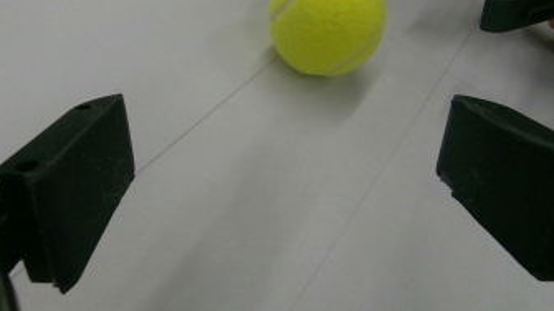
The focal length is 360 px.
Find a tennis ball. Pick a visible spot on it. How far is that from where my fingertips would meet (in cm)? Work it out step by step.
Where the fingertips would meet: pixel (278, 128), depth ≈ 10.8 cm
Tennis ball: pixel (328, 10), depth ≈ 17.7 cm
Forward = object depth - fingertip depth = 17.7 - 10.8 = 6.9 cm
Right of the fingertips ≈ 2.8 cm
Down from the fingertips ≈ -6.1 cm
Distance = √(forward² + right² + down²) = √(6.9² + 2.8² + (-6.1)²) = 9.6 cm
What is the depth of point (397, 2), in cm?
29.7
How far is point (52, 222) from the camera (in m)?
0.065
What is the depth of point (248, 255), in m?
0.157
